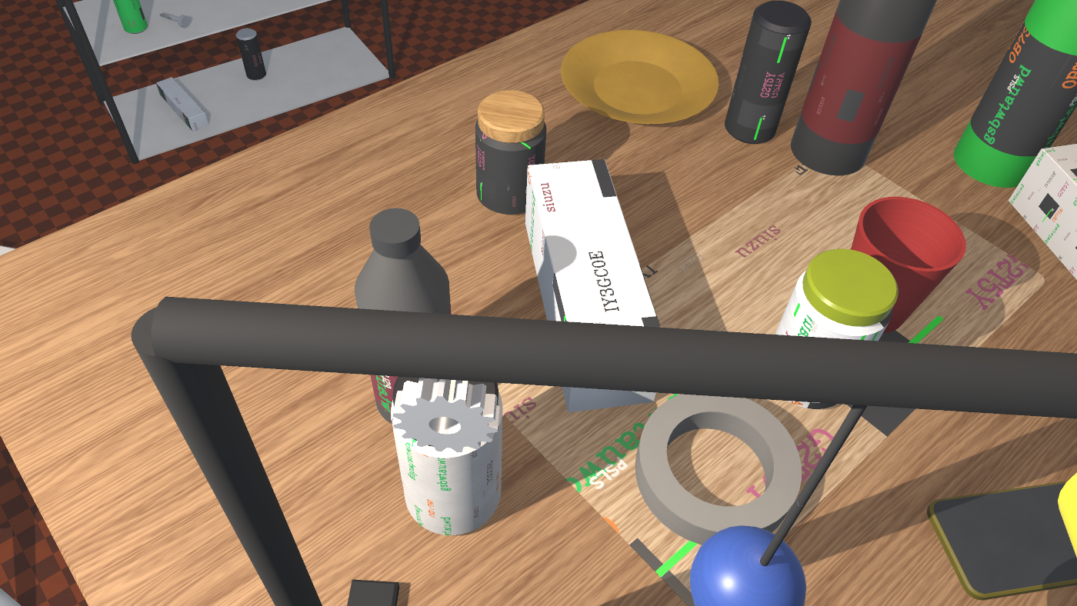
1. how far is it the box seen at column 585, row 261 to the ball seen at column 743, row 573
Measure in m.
0.372 m.
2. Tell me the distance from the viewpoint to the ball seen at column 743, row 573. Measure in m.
0.301 m.
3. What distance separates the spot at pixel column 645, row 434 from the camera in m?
0.606 m.
